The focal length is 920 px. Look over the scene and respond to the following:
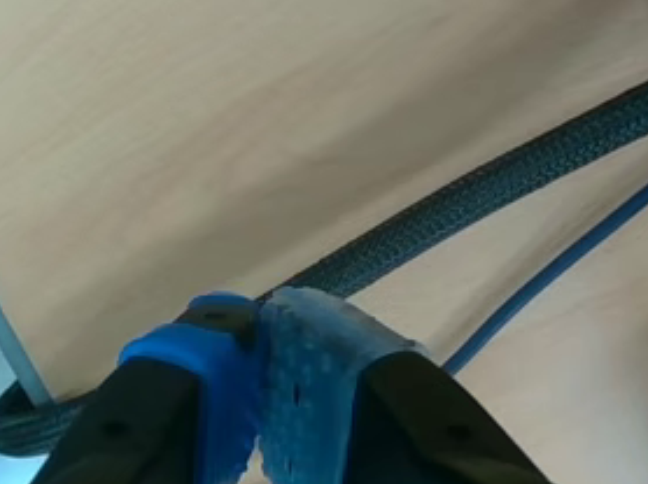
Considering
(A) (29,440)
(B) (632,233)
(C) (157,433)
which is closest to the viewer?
(C) (157,433)

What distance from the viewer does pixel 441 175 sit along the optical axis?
30.6 cm

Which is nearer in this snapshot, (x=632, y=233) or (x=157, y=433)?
(x=157, y=433)

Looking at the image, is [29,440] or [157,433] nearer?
[157,433]

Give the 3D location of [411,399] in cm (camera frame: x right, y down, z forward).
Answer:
(0.9, 1.7, 9.9)

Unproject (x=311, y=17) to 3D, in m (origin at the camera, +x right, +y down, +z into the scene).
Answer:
(-0.005, -0.069, 0.290)

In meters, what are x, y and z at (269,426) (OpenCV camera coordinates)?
(-0.008, 0.026, 0.126)

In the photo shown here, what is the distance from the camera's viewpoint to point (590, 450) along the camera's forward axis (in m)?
0.338

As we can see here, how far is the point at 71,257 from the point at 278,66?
90mm

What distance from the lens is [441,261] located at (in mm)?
314

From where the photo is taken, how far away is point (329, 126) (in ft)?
0.976

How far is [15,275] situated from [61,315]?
0.020 m

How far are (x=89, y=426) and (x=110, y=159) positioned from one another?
20.9 cm

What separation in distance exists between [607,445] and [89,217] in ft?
0.650

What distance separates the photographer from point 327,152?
0.982ft

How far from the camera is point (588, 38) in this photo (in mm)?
305

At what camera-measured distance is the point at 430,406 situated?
0.323 ft

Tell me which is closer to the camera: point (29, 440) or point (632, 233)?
point (29, 440)

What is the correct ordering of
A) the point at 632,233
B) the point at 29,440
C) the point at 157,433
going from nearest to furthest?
1. the point at 157,433
2. the point at 29,440
3. the point at 632,233

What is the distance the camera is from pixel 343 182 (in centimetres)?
30.2

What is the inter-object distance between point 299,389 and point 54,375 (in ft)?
0.675

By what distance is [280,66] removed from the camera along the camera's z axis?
0.291 meters
